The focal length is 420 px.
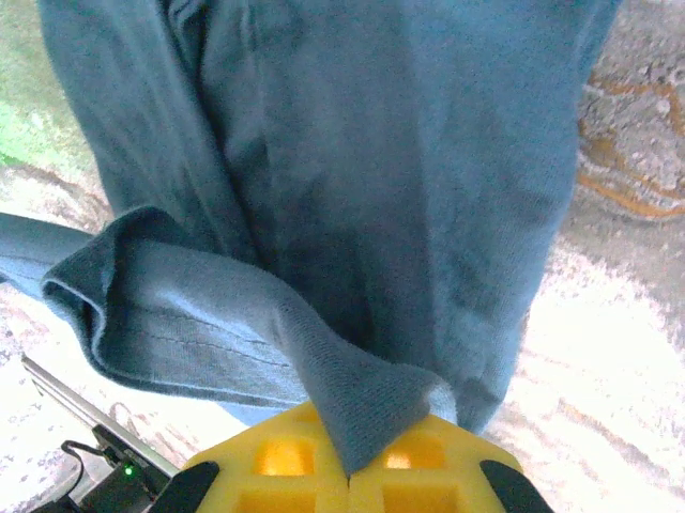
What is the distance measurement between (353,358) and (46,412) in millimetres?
860

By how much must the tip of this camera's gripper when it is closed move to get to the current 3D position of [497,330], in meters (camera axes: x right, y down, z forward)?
(0.048, -0.012, 0.040)

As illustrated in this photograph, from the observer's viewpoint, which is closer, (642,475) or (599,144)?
(599,144)

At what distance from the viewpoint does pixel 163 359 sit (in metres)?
0.133

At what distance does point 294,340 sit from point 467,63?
78 millimetres

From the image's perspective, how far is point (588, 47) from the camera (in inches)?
3.63

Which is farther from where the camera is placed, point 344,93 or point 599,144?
point 344,93

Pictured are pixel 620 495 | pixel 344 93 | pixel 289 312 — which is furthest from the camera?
pixel 620 495

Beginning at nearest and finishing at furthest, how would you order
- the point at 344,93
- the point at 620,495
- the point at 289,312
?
the point at 289,312 → the point at 344,93 → the point at 620,495

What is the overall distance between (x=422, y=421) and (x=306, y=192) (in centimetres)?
9.6

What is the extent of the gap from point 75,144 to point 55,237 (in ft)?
0.460

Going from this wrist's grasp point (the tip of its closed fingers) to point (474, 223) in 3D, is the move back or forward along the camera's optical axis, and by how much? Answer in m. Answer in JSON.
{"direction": "forward", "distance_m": 0.027}

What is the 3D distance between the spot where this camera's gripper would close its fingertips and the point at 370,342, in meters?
0.071

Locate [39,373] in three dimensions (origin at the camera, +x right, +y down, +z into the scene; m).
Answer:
(-0.469, 0.180, 0.636)

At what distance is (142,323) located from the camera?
132 mm

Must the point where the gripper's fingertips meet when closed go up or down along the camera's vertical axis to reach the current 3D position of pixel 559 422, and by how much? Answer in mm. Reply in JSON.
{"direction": "down", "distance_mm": 23}

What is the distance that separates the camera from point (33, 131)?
0.267 meters

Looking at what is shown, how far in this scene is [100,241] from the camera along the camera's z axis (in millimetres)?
120

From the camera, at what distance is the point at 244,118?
153 mm

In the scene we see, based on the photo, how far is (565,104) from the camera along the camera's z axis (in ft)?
0.315

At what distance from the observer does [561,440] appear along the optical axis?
5.89 inches

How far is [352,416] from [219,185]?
0.121 m

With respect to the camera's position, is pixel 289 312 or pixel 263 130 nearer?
pixel 289 312

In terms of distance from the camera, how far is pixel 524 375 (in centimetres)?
14.6

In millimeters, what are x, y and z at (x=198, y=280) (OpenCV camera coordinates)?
(-40, 6, 115)

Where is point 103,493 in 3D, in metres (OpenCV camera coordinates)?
(-0.282, 0.277, 0.484)

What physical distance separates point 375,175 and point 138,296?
0.082 meters
